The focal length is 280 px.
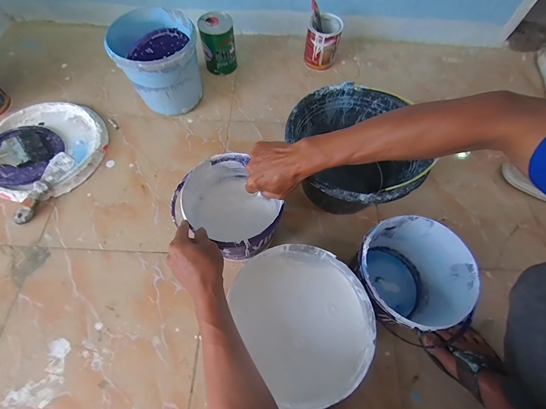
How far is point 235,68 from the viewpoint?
2.932ft

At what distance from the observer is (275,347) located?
473mm

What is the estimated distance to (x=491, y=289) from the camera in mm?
634

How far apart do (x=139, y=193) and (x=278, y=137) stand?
0.41 m

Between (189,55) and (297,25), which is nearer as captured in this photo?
(189,55)

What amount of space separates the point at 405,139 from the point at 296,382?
40.3cm

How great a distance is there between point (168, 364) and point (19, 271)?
15.59 inches

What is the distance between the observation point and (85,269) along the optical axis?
620 millimetres

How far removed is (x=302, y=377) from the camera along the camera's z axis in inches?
17.82

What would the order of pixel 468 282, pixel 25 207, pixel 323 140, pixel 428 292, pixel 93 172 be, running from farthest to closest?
pixel 93 172, pixel 25 207, pixel 428 292, pixel 468 282, pixel 323 140

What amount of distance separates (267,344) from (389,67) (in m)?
0.99

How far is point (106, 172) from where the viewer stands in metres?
0.72

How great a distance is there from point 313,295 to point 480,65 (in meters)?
1.00

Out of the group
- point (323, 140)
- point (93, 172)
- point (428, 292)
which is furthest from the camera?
point (93, 172)

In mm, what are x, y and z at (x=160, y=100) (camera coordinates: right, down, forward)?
(-300, -276, 733)

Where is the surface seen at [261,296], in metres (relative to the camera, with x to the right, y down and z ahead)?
(-0.021, 0.172, 0.512)

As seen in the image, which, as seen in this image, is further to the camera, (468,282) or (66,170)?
(66,170)

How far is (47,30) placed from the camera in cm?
90.1

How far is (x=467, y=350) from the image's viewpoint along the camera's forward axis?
1.728 ft

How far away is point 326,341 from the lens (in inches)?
19.30

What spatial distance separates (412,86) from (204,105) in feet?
2.44

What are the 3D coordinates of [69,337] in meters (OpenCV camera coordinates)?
(-0.415, 0.272, 0.562)

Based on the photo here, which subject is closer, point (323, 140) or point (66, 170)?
point (323, 140)
